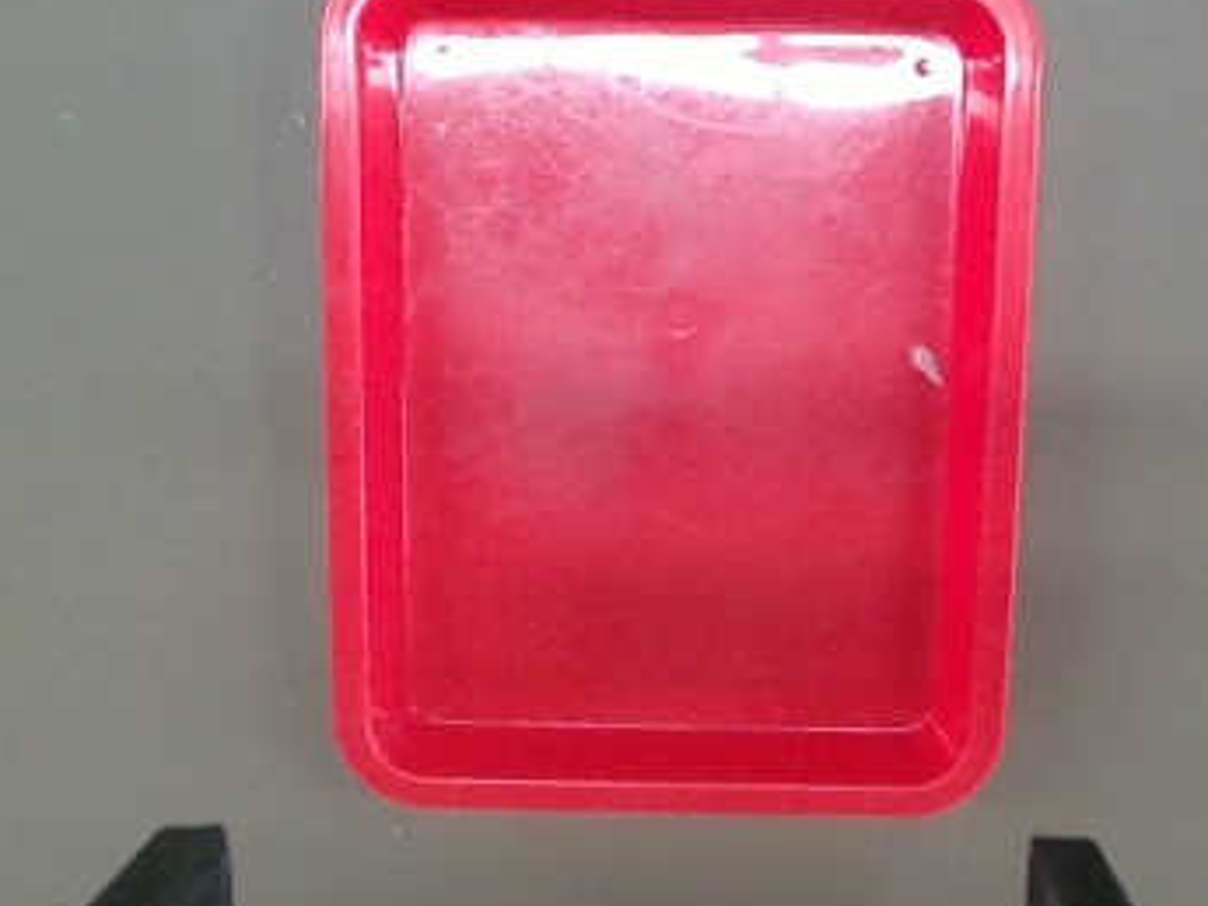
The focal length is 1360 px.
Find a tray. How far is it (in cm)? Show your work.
Pixel: (681, 376)
Endpoints: (328, 374), (1025, 385)
Size in pixels = √((1025 − 328)² + (385 − 374)²) = 697 px
Real size ≈ 26.4 cm
Depth = focal length × real size ÷ size in pixels = 1360 × 26.4 ÷ 697 = 51.5 cm
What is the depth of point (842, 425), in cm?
54.7
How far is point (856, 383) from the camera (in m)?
0.54
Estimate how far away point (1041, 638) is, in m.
0.56
